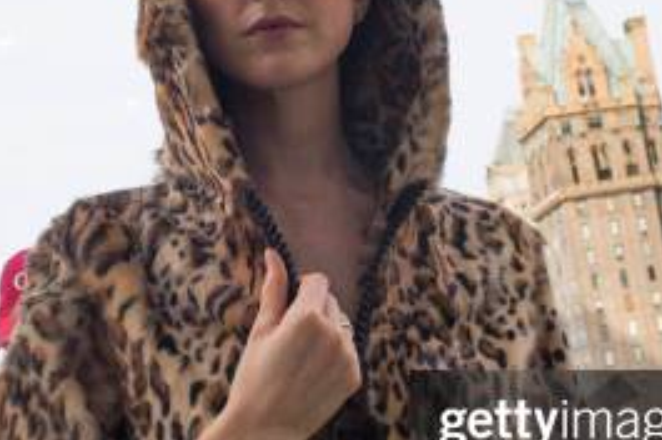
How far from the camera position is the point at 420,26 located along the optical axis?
4.20 feet

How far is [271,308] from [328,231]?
0.23 meters

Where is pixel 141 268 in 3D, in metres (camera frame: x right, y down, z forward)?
(-0.16, 0.04, 1.08)

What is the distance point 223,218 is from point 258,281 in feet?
0.22

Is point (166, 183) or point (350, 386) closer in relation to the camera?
point (350, 386)

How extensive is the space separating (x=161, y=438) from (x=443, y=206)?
378 millimetres

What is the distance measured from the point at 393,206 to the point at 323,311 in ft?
0.85

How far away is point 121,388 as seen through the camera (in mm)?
1065

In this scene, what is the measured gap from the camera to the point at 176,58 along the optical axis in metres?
1.14

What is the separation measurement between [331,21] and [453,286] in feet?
0.87

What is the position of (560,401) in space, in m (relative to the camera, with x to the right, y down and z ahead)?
(0.22, 0.18, 1.25)

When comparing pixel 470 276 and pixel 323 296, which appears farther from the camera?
pixel 470 276

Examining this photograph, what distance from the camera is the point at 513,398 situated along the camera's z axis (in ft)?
3.86

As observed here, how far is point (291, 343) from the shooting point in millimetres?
929

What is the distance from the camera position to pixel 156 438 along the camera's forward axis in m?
1.03

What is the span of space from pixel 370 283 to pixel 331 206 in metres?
0.12

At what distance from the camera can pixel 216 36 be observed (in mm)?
1173

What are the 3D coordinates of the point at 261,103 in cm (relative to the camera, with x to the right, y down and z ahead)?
(-7, -11, 123)

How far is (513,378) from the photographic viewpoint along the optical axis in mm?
1181

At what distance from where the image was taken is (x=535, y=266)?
1293mm

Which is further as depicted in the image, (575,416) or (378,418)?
(575,416)
